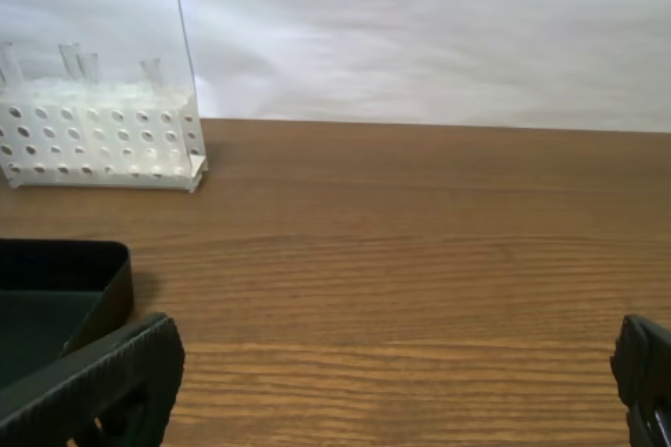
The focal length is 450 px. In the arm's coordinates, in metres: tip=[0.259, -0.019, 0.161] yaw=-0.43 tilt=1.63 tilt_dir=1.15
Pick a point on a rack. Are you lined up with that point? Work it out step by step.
Rack: pixel (96, 138)
Going straight down, the gripper lands: below the image
Error right in the image ≈ -0.293 m
Error up in the image ≈ 0.296 m
Image right, in the arm's axes = (cos(yaw), sin(yaw)) = (cos(-0.43), sin(-0.43)) = (0.909, -0.417)
Image up, in the arm's axes = (-sin(yaw), cos(yaw)) = (0.417, 0.909)
Move = error right × image right + error up × image up = -0.293 × (0.909, -0.417) + 0.296 × (0.417, 0.909) = (-0.143, 0.391) m
Target = tip + move = (0.259, -0.019) + (-0.143, 0.391) = (0.116, 0.372) m
Length of the move = √((-0.143)² + 0.391²) = 0.416 m
Lined up (within 0.02 m)? 0.416 ≥ 0.02, so no
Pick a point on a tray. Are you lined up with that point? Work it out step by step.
Tray: pixel (35, 295)
Going straight down, the gripper lands: below the image
Error right in the image ≈ -0.263 m
Error up in the image ≈ 0.153 m
Image right, in the arm's axes = (cos(yaw), sin(yaw)) = (cos(-0.43), sin(-0.43)) = (0.909, -0.417)
Image up, in the arm's axes = (-sin(yaw), cos(yaw)) = (0.417, 0.909)
Move = error right × image right + error up × image up = -0.263 × (0.909, -0.417) + 0.153 × (0.417, 0.909) = (-0.175, 0.249) m
Target = tip + move = (0.259, -0.019) + (-0.175, 0.249) = (0.084, 0.230) m
Length of the move = √((-0.175)² + 0.249²) = 0.304 m
Lined up (within 0.02 m)? 0.304 ≥ 0.02, so no
